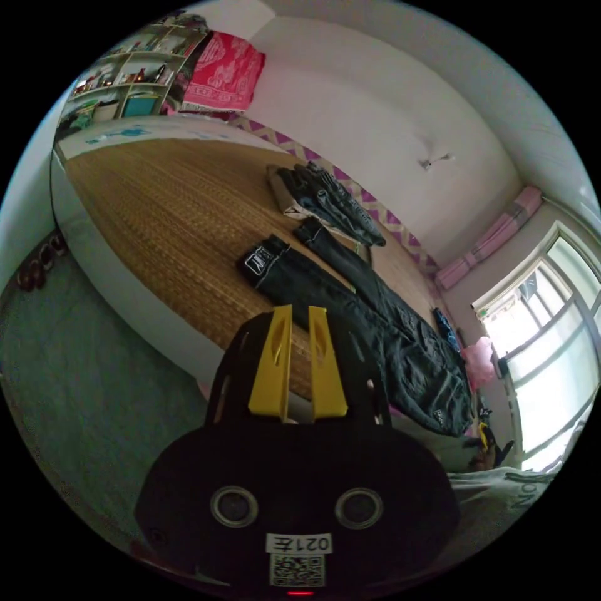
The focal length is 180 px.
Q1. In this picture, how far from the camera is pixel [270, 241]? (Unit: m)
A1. 0.310

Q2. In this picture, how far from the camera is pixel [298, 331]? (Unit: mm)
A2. 263

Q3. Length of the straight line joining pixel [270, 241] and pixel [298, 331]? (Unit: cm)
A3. 17.1

